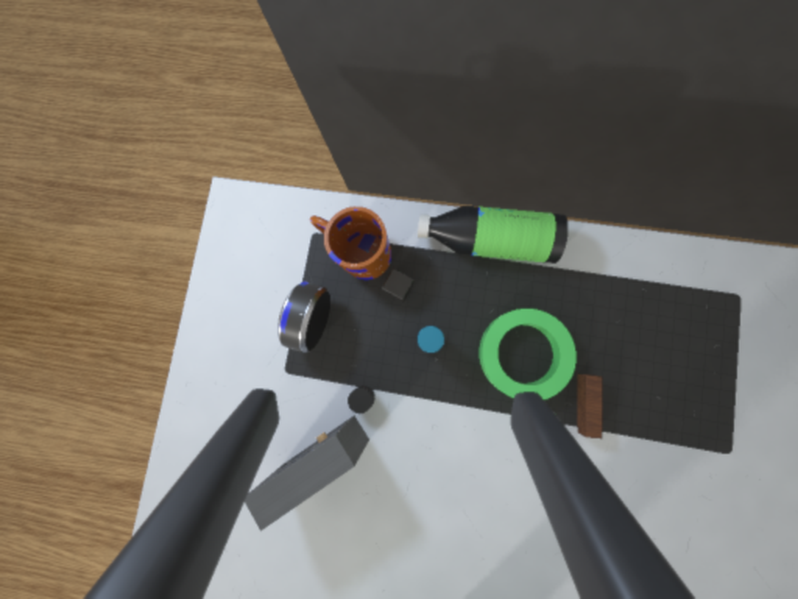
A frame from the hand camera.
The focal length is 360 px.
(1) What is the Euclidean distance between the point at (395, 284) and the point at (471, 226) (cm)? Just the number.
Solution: 12
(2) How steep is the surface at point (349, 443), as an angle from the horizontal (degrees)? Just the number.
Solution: 89
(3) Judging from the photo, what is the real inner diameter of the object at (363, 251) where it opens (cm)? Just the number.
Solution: 6
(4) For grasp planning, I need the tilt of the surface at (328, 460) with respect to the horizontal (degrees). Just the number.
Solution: 0
